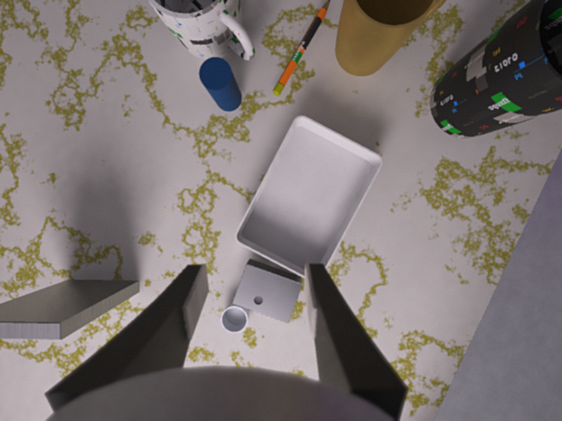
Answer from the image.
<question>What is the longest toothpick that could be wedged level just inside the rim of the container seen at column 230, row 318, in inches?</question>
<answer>1 in</answer>
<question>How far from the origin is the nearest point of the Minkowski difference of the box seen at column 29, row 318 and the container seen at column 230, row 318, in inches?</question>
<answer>4 in</answer>
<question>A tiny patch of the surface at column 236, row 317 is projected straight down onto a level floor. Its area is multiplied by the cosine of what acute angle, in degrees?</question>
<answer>0°</answer>
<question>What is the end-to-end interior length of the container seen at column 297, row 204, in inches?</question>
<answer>6 in</answer>
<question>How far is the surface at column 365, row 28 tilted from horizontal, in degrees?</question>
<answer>89°</answer>
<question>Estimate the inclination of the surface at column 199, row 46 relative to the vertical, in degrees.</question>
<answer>4°</answer>
